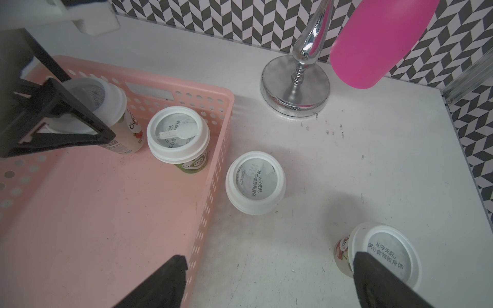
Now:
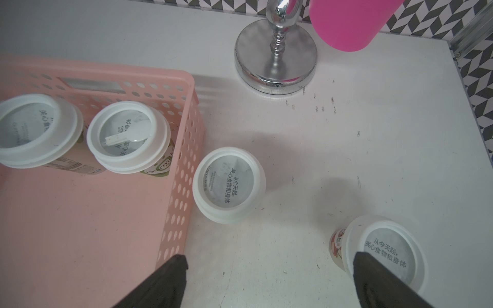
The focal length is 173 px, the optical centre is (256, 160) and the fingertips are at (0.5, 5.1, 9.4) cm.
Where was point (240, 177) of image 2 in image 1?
[263, 178]
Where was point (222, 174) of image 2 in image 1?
[250, 174]
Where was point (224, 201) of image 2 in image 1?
[252, 195]
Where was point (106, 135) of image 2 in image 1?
[159, 131]
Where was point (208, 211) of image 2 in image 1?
[239, 201]
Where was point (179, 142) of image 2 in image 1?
[220, 143]
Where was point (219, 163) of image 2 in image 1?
[248, 164]
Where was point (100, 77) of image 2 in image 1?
[156, 85]
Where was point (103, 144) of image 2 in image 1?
[157, 137]
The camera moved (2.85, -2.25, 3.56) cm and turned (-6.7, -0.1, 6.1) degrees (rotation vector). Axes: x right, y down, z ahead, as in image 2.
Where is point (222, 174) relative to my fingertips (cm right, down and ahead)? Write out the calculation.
In image 1: (250, 174)
Lens distortion: small
Corrected for the turn = (250, 174) rotated by (6.7, 0.1, -6.1) degrees = (251, 154)
Disparity in x = 251 - 222 = 29 px
Pixels from centre = 251 - 256 = -5 px
Depth = (focal length * move right - pixels from centre * move ahead) / disparity = (173 * 2.85 - (-5) * 3.56) / 29 = (493.05 - (-17.8)) / 29 = 510.85 / 29 = 17.6 cm
Right of the camera = (x - centre x) * depth / focal length = (222 - 256) * 17.6 / 173 = -3.5 cm
Down from the camera = (y - centre y) * depth / focal length = (174 - 160) * 17.6 / 173 = 1.4 cm
Offset = (right, down, depth) - fingertips = (-3.5, 1.4, 17.6) - (0.5, 5.1, 9.4) = (-4.0, -3.7, 8.2) cm
If I closed now, would that point be between the fingertips? no
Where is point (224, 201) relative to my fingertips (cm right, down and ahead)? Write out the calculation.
In image 1: (252, 195)
Lens distortion: small
Corrected for the turn = (252, 195) rotated by (6.7, 0.1, -6.1) degrees = (255, 175)
Disparity in x = 255 - 224 = 31 px
Pixels from centre = 255 - 256 = -1 px
Depth = (focal length * move right - pixels from centre * move ahead) / disparity = (173 * 2.85 - (-1) * 3.56) / 31 = (493.05 - (-3.56)) / 31 = 496.61 / 31 = 16.0 cm
Right of the camera: about -3.0 cm
Down from the camera: about 3.6 cm
Offset = (right, down, depth) - fingertips = (-3.0, 3.6, 16.0) - (0.5, 5.1, 9.4) = (-3.5, -1.5, 6.6) cm
If I closed now, would that point be between the fingertips? no
